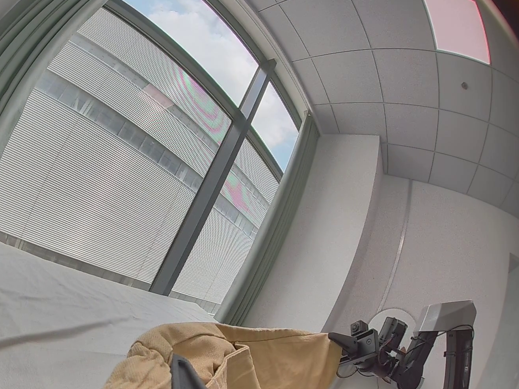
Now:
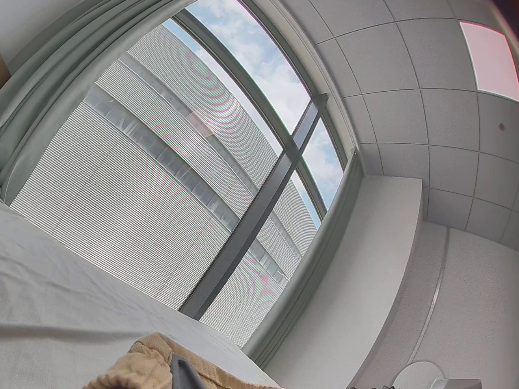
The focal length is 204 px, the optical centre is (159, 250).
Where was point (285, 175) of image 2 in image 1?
[236, 143]
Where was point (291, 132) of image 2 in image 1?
[238, 105]
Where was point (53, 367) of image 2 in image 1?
[33, 361]
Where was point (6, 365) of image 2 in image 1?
[3, 367]
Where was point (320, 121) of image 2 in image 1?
[270, 85]
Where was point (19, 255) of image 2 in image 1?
out of view
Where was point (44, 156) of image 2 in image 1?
out of view
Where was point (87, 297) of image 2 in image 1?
[56, 300]
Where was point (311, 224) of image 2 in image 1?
[268, 188]
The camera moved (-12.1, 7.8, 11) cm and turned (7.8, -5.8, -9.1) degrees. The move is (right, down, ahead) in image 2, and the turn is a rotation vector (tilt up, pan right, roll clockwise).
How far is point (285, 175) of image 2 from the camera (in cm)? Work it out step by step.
Same point in image 1: (236, 143)
Lens distortion: too large to triangulate
Estimated depth ≈ 138.2 cm
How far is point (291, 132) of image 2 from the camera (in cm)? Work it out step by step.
Same point in image 1: (238, 105)
Lens distortion: too large to triangulate
Estimated depth ≈ 148.3 cm
